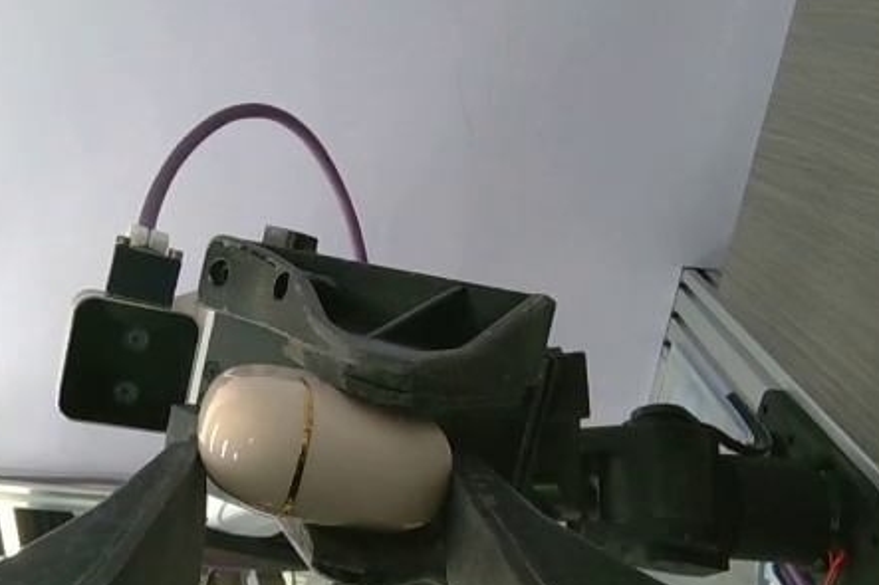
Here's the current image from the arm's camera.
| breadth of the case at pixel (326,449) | 23 mm |
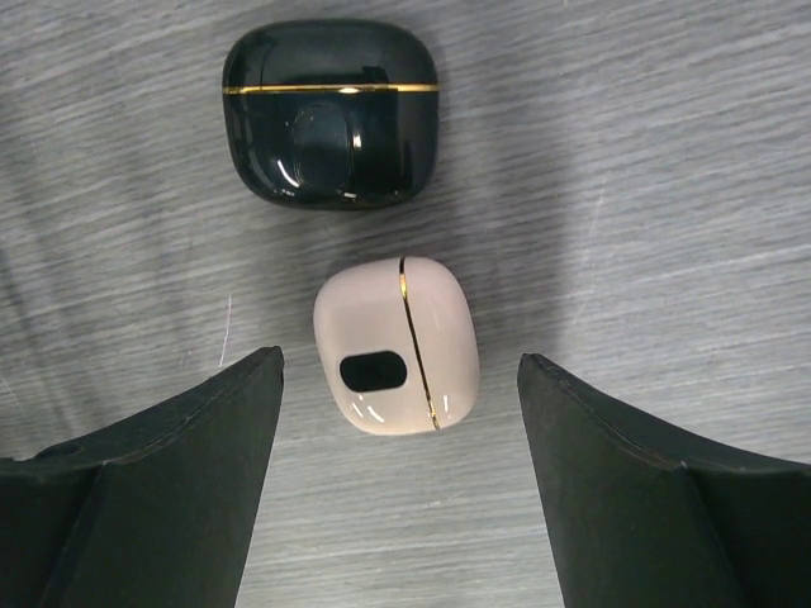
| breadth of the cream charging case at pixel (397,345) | 44 mm |
